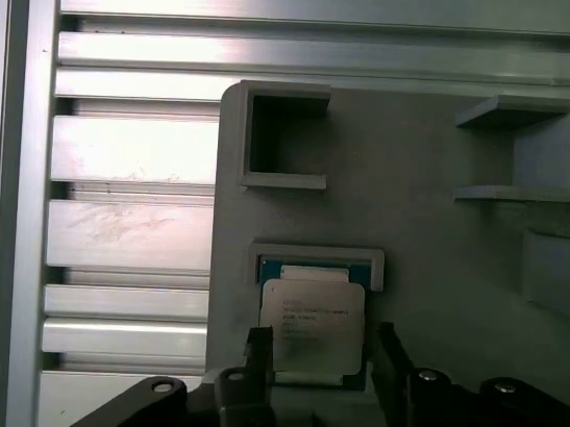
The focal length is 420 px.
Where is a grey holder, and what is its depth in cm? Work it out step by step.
Location: (545, 127)
Edges: (518, 199), (520, 96)
Size in the image = sqrt((520 - 518)**2 + (199 - 96)**2) = 103 px
True size ~ 3.8 cm
Depth = focal length * true size / size in the image = 420 * 3.8 / 103 = 15.5 cm
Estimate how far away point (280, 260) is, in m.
0.174
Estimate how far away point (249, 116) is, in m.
0.150
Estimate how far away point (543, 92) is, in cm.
19.7
